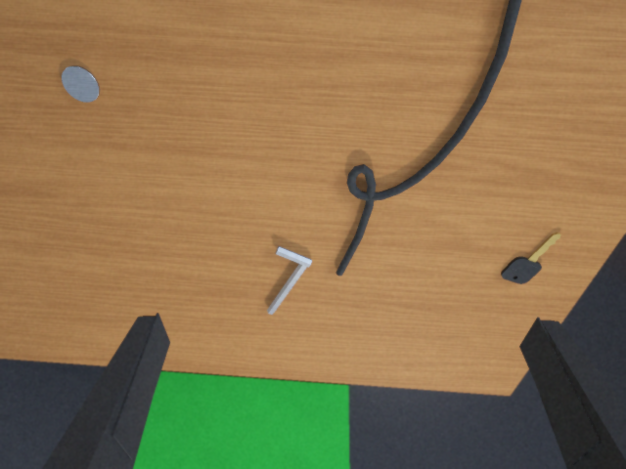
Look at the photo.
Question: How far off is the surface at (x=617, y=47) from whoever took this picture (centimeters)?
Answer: 23.0 cm.

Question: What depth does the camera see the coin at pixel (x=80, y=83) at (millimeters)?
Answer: 259 mm.

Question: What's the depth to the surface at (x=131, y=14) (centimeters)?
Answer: 23.3 cm.

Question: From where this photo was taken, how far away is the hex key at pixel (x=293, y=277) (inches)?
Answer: 14.1 in.

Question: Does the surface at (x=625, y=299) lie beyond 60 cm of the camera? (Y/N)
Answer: Y.

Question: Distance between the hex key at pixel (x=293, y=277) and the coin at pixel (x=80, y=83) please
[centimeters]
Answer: 21.4 cm.

